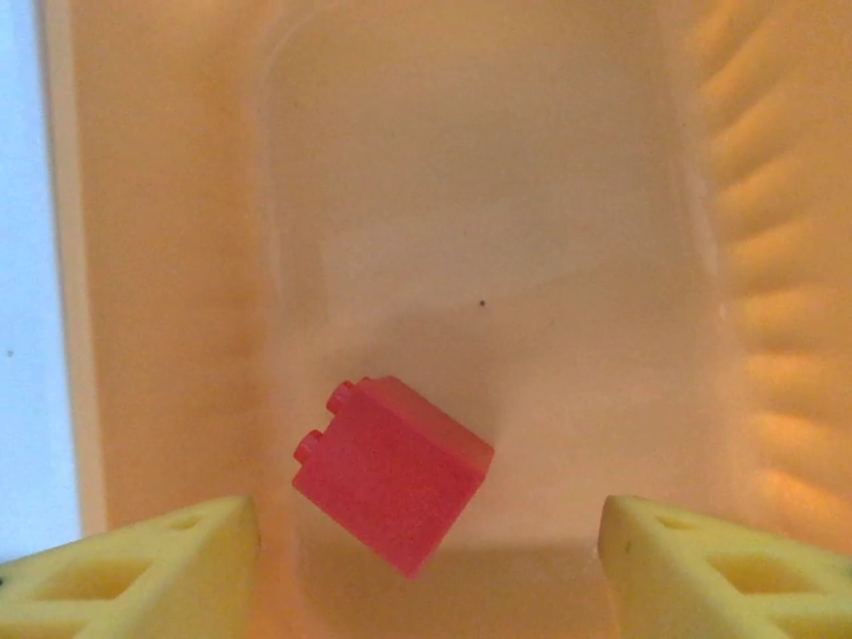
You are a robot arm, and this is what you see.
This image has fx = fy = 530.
Based on the image, is the red lego located at (389,474) more than 90 millimeters across? Answer yes or no.

no

In image coordinates, must the red lego located at (389,474) move up or down to reach the orange tray located at (507,200)?

up

